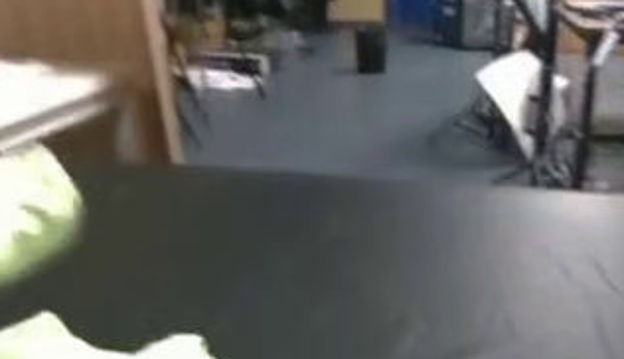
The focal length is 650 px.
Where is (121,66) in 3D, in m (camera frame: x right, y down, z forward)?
(-0.366, -0.218, 1.352)

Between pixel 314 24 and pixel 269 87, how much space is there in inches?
104.02

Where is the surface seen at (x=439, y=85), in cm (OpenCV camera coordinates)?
(94.6, -68.6, 479.1)

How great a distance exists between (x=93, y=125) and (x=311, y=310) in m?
1.038

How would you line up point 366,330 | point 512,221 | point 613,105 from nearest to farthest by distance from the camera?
point 366,330, point 512,221, point 613,105

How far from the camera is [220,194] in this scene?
2.076ft

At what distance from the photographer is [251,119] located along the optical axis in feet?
13.218

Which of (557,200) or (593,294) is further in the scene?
(557,200)

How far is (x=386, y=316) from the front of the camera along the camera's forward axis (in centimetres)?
41.4

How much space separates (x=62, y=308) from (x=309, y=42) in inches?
251.86

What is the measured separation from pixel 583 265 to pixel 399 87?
437.3 centimetres

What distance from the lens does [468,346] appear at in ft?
1.237

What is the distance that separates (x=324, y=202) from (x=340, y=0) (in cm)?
690.8

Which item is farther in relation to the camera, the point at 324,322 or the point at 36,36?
the point at 36,36

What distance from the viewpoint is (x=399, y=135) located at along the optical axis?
3.622m

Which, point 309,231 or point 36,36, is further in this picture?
point 36,36

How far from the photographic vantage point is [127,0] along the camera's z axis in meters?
1.575

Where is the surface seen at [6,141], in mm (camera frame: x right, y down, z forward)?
(-435, -52, 1005)

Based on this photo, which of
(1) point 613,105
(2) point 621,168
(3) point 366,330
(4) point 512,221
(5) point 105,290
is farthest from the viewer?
(1) point 613,105

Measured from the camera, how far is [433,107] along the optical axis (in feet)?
13.693

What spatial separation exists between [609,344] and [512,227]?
0.558ft

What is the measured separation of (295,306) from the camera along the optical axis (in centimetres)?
43.4

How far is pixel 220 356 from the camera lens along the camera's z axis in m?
0.386
